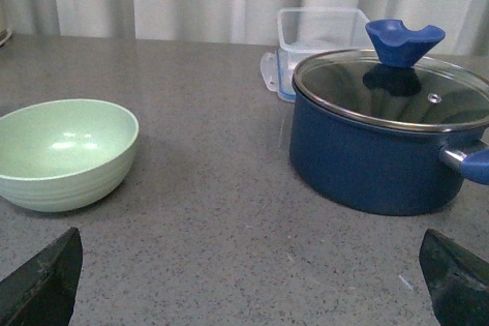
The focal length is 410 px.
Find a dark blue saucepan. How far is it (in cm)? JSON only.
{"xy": [409, 163], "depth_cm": 31.5}
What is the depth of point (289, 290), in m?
0.282
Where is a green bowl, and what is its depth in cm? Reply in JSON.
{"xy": [56, 156], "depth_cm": 40.4}
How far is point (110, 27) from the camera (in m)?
0.797
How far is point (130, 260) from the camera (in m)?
0.305
